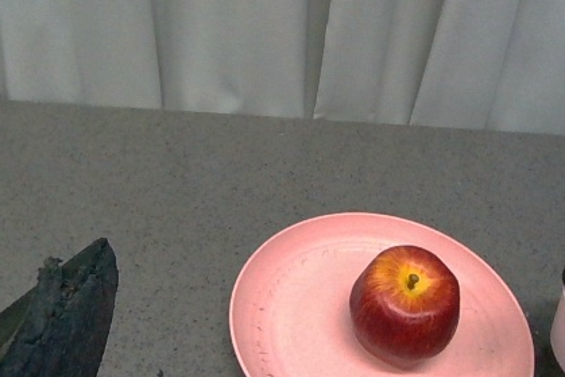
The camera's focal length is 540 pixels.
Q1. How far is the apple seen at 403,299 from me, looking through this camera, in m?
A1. That's 0.365 m.

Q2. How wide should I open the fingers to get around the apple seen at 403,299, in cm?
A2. About 8.1 cm across.

